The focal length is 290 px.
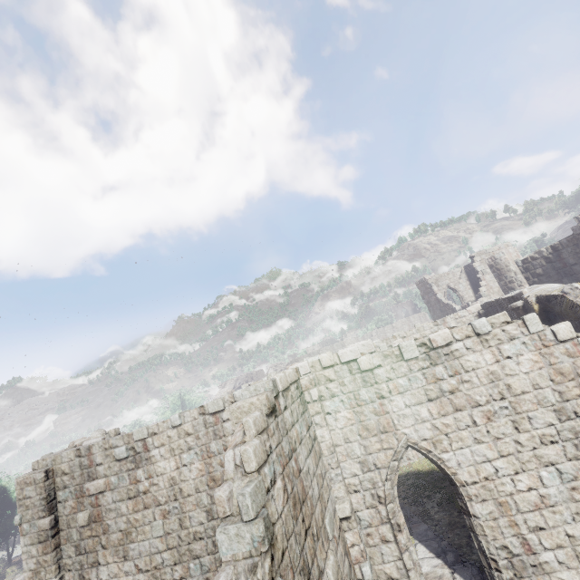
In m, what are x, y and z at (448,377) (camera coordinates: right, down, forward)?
(4.28, 2.36, 7.84)

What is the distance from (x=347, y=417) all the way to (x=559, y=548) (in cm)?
541

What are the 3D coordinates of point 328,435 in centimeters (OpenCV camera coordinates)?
(107, 405, 807)

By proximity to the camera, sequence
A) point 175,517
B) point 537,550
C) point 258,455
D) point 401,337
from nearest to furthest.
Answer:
point 258,455
point 537,550
point 175,517
point 401,337

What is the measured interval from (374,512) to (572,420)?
537 cm

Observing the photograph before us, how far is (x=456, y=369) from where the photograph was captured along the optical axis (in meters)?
7.83

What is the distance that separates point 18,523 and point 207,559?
686 centimetres

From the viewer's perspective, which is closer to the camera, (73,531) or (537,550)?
(537,550)

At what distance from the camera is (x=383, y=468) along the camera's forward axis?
25.6 ft

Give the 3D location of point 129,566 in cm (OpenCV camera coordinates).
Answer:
(-507, 872, 913)

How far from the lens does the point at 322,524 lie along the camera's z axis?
6277 mm

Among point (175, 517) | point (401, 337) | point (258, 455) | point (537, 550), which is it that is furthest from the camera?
point (401, 337)

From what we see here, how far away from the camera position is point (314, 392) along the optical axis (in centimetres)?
831

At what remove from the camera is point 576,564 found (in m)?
6.61

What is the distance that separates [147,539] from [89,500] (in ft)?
8.29

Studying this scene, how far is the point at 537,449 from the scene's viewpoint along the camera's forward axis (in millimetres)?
7098

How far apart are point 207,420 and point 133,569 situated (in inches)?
199

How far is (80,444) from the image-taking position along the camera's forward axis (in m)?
11.8

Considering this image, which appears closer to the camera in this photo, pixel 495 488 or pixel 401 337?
pixel 495 488

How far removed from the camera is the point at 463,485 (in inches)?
289

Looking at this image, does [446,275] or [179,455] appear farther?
[446,275]

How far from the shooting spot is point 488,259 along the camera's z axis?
18.4 meters

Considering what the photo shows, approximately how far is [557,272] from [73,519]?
2408cm
